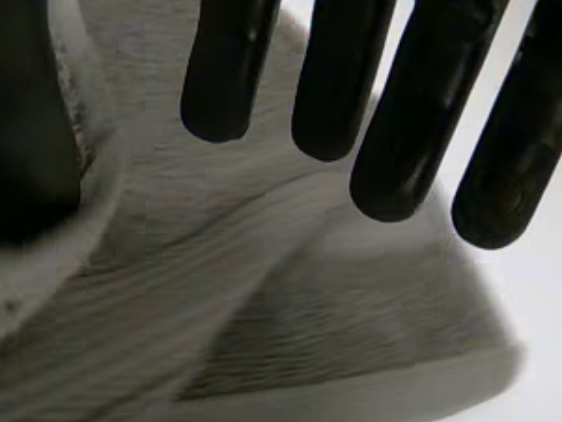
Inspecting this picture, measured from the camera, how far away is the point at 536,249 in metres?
0.372

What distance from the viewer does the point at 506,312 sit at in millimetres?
321

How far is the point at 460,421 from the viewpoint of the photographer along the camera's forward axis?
265 mm

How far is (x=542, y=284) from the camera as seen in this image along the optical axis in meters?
0.353
